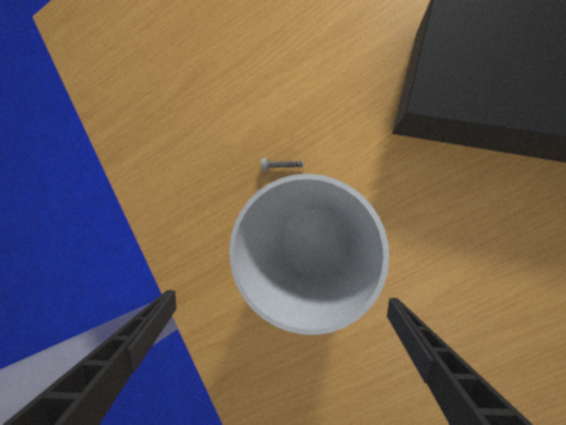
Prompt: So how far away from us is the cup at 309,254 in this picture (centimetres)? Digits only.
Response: 22.8

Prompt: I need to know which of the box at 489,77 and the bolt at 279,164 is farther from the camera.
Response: bolt

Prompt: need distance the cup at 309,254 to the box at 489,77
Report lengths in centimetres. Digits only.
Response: 17.4

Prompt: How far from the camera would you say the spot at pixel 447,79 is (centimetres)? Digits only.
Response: 17.3

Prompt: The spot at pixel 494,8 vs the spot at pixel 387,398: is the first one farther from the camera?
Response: No

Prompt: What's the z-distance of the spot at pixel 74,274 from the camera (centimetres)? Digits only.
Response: 109.0

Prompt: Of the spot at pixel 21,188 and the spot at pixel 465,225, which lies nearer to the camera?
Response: spot at pixel 465,225

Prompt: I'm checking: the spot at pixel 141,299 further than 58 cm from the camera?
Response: Yes

